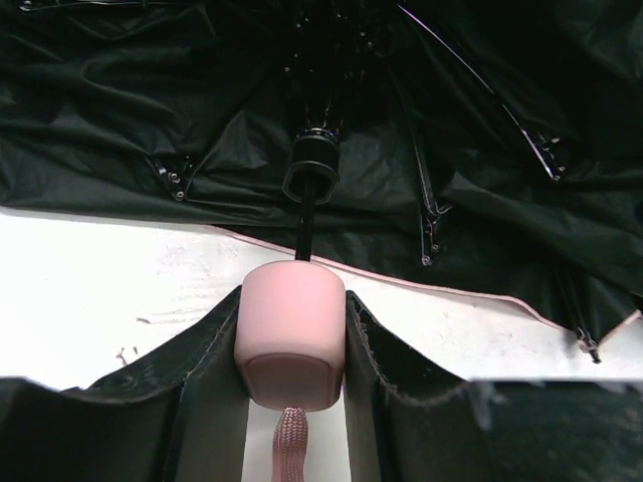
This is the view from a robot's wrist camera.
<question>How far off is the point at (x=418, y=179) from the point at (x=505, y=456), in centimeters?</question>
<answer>18.9 cm</answer>
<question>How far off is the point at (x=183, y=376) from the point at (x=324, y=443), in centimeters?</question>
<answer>12.0 cm</answer>
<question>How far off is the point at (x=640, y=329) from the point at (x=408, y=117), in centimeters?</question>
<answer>19.8 cm</answer>
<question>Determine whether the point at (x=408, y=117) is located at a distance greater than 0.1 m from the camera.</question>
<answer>Yes</answer>
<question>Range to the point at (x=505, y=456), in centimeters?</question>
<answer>3.0 cm</answer>
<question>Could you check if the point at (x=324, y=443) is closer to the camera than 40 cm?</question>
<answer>Yes</answer>
